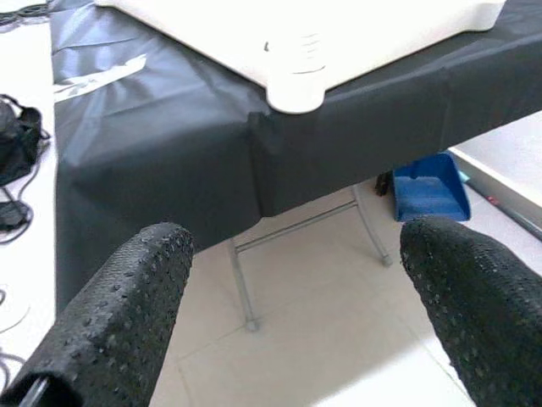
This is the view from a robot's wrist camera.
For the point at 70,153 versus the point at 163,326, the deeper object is the point at 70,153.
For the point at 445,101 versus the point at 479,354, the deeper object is the point at 445,101.
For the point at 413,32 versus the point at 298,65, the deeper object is the point at 413,32.
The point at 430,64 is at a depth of 14.7 inches.
